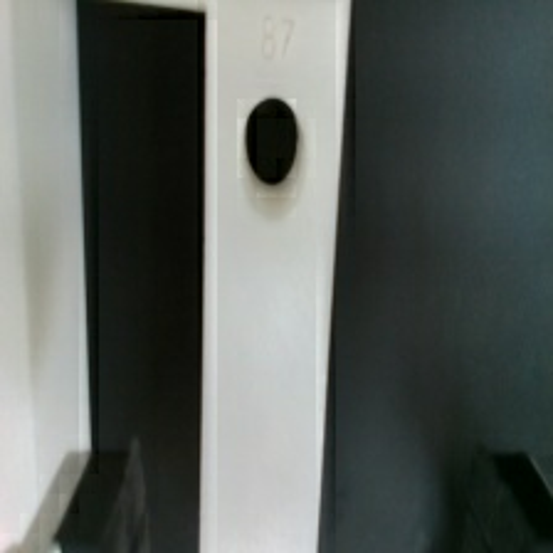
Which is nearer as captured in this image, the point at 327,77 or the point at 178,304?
the point at 327,77

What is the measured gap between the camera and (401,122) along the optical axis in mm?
118

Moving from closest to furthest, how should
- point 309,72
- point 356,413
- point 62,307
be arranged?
point 309,72
point 62,307
point 356,413

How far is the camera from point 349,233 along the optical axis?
122mm

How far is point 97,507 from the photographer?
6.9cm

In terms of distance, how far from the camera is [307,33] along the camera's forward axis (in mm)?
85

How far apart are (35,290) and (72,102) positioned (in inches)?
1.31

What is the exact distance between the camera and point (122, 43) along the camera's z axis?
0.366 feet

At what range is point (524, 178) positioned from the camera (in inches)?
4.79

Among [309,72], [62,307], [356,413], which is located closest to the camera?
[309,72]

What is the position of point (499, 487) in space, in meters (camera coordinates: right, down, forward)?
(0.042, 0.023, 0.074)

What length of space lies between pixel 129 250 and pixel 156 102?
27 millimetres

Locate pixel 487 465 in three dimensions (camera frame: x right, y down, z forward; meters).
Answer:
(0.041, 0.022, 0.078)

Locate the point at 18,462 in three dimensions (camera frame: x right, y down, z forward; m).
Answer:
(-0.065, 0.027, 0.097)

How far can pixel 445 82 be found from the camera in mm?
117

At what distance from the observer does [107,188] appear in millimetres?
117

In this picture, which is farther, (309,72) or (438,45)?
(438,45)

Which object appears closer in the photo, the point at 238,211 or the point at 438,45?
the point at 238,211

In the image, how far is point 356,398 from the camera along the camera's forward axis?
0.131 m

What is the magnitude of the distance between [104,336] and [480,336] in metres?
0.122

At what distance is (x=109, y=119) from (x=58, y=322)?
0.035m

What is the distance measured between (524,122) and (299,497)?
0.093m

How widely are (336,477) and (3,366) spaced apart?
9.9cm
